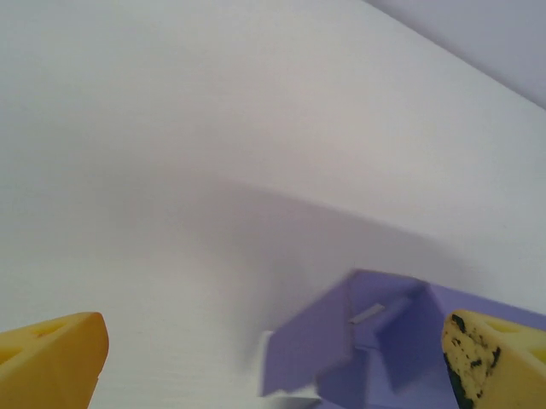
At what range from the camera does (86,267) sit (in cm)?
19.2

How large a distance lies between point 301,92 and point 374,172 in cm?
10.6

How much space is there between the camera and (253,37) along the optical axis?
31.3cm

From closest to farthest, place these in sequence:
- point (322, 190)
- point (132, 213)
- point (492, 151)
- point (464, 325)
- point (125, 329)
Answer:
point (464, 325) < point (125, 329) < point (132, 213) < point (322, 190) < point (492, 151)

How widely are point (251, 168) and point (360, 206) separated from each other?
0.364ft

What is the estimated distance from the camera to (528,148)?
20.21 inches

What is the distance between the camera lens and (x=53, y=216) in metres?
0.19

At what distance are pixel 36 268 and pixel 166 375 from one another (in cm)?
9.4

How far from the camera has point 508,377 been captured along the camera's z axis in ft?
0.22

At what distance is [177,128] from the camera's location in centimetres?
24.7

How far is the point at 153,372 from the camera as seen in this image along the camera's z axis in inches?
7.53

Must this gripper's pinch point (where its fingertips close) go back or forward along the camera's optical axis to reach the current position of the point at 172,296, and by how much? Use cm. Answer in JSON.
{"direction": "forward", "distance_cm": 11.6}

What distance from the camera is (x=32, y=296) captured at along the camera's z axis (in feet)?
0.58

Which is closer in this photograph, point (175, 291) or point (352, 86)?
point (175, 291)

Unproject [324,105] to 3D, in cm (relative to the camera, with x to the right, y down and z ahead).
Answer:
(5.4, -9.8, 32.9)

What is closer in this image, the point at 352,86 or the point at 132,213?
the point at 132,213

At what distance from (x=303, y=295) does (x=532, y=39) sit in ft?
1.68

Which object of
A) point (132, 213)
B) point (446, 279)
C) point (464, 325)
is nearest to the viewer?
point (464, 325)

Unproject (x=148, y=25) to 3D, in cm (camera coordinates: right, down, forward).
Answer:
(-9.6, -14.3, 26.4)

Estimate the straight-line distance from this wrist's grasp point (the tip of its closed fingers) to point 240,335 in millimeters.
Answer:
140

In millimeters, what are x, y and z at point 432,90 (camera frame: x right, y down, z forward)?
(212, -148, 433)

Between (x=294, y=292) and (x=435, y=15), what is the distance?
43.5 centimetres

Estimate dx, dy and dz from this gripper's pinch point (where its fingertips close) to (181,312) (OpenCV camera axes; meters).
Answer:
(-0.057, 0.033, 0.116)

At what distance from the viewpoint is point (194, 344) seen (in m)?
0.21

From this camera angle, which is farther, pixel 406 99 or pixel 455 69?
pixel 455 69

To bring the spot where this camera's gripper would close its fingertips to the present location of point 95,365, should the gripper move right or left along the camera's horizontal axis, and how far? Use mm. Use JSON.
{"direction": "left", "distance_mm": 49}

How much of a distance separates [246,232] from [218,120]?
0.09 metres
